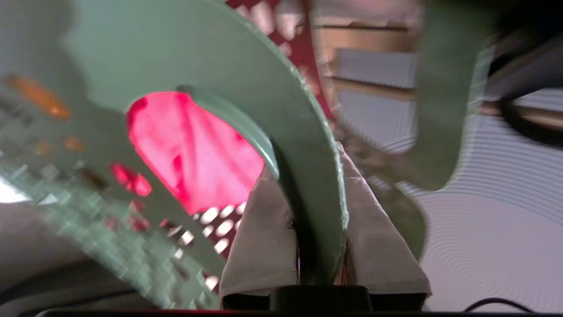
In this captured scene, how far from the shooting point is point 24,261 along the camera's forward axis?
1.478 feet

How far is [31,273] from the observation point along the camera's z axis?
0.463m

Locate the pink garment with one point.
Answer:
(193, 150)
